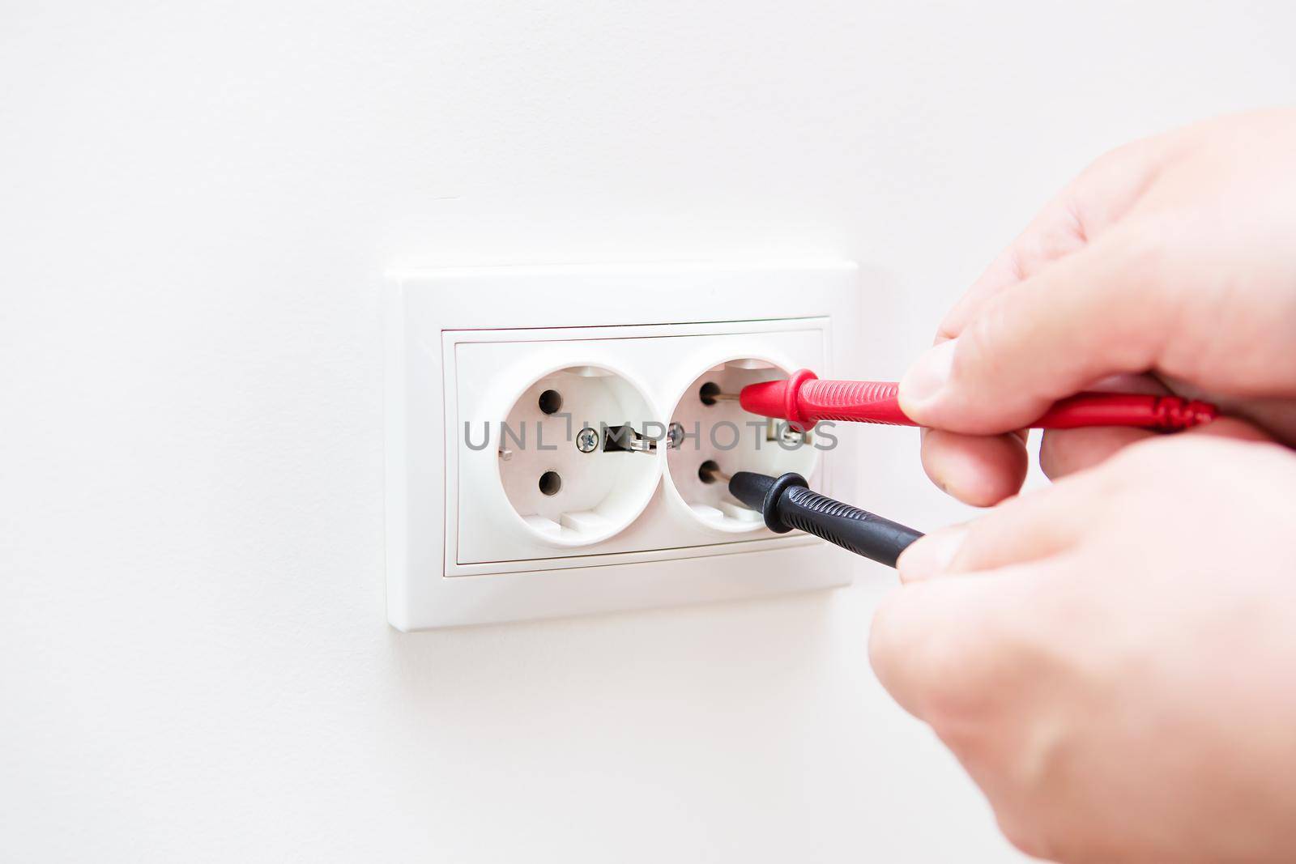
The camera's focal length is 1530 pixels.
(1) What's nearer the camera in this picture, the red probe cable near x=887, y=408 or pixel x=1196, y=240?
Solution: Pixel x=1196, y=240.
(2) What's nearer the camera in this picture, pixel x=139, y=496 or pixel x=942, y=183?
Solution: Pixel x=139, y=496.
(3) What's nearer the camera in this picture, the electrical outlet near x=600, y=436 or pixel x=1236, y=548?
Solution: Pixel x=1236, y=548.
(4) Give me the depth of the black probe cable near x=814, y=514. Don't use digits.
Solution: Thirty-five centimetres.
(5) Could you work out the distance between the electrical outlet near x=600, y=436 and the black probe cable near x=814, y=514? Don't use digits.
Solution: Six centimetres.
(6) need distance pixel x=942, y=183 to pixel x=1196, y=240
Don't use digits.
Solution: Thirteen centimetres.
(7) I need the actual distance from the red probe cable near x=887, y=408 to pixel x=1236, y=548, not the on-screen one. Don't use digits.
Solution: Nine centimetres.
